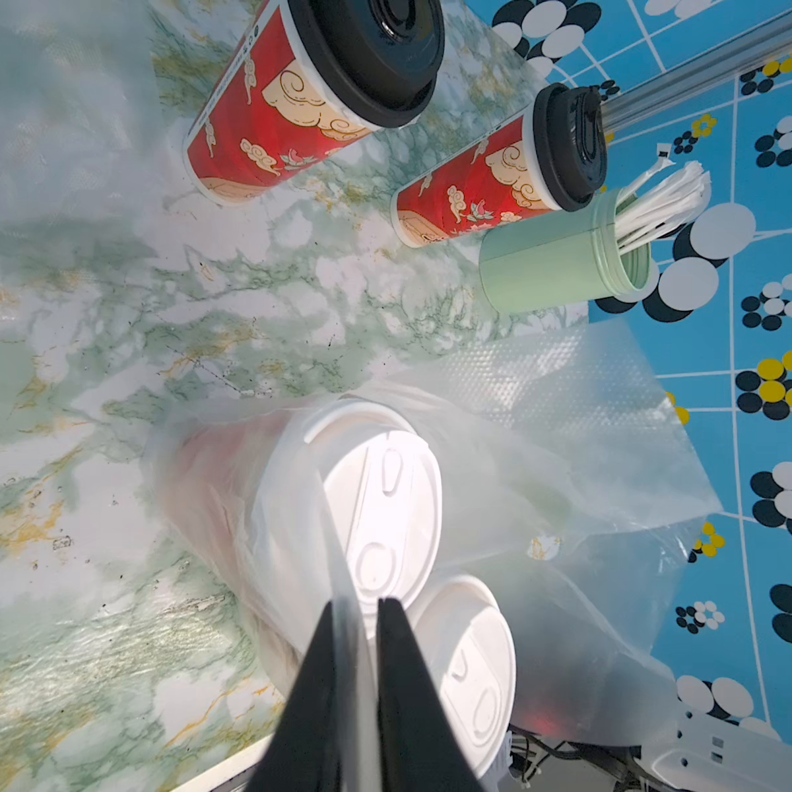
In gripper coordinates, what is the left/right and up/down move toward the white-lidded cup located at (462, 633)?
Right: 4.7 centimetres and down: 9.0 centimetres.
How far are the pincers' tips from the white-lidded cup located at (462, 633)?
11.7 centimetres.
